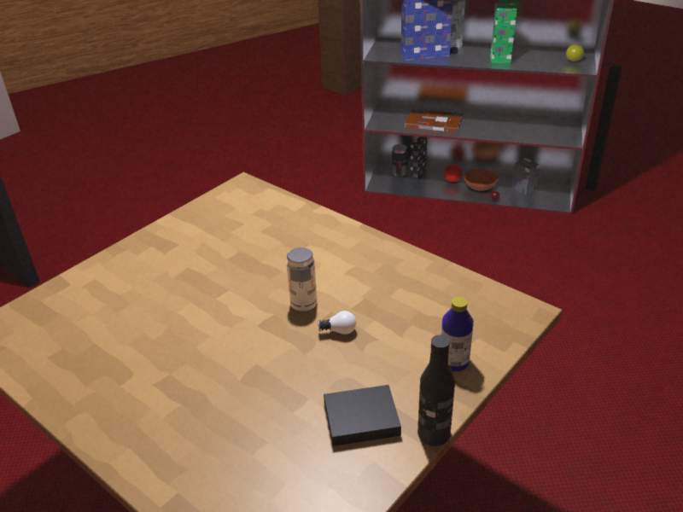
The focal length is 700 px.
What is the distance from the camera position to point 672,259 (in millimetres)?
2690

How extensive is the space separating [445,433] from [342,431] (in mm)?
183

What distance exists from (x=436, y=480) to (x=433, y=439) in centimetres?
74.8

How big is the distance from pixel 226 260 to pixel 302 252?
29.7cm

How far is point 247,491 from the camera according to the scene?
1.204m

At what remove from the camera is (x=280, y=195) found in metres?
1.971

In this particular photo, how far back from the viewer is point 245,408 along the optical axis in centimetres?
135.3

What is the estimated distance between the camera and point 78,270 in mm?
1722

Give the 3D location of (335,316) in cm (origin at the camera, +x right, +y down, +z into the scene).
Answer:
(-1.4, 12.8, 149.5)

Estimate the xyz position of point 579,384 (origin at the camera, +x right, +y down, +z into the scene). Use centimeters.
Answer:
(74.3, 40.2, 220.1)

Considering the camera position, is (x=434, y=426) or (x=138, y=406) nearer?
(x=434, y=426)

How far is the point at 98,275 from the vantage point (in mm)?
1706

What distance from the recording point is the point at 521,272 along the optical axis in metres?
2.659

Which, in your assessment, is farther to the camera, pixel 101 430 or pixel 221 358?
pixel 221 358

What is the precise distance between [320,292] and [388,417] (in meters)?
0.420

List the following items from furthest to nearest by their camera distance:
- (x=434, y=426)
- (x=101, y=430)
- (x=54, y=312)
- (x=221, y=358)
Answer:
1. (x=54, y=312)
2. (x=221, y=358)
3. (x=101, y=430)
4. (x=434, y=426)

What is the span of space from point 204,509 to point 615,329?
1688 mm

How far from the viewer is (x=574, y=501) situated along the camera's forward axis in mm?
1871

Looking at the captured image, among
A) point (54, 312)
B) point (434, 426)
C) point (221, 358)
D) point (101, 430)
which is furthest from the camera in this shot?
point (54, 312)

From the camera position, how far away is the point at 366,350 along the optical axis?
4.817 ft

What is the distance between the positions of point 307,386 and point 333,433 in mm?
149

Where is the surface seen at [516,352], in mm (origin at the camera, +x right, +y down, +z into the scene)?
(361, 198, 1450)

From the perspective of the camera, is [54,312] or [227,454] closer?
[227,454]
